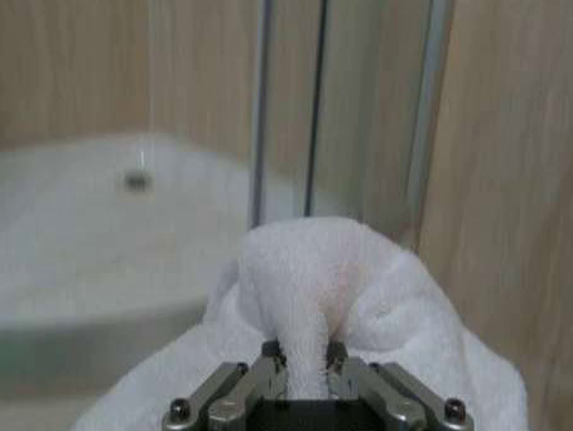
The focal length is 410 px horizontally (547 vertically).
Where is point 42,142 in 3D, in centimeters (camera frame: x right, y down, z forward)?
(-52.3, -11.8, 87.8)

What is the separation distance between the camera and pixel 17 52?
818 millimetres

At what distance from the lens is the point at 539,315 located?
66.3cm

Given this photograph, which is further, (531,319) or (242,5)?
(242,5)

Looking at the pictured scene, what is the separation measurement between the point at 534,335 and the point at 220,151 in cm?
66.6

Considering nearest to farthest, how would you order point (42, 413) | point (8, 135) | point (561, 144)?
point (42, 413) → point (561, 144) → point (8, 135)

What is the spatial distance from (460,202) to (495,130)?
0.102 meters

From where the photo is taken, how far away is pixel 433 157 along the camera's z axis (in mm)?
704

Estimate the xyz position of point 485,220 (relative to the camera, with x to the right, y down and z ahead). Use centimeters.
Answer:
(32.8, 0.6, 68.0)

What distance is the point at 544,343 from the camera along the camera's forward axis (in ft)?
2.185

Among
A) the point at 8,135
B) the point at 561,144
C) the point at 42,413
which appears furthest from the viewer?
the point at 8,135

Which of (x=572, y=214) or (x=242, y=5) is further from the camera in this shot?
(x=242, y=5)

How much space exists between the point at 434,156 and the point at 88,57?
2.479 feet

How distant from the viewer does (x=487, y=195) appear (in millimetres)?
670

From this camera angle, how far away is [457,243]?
2.328 feet

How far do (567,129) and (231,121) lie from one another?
615mm

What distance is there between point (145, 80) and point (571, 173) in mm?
912

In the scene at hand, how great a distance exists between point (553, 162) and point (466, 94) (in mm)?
147

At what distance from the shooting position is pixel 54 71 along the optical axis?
0.880 m

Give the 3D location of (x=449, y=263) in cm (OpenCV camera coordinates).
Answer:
(28.5, 6.3, 72.0)

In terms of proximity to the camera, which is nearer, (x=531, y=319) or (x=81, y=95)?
(x=531, y=319)

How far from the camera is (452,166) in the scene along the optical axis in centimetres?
69.0

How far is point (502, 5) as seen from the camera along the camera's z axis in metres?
0.615
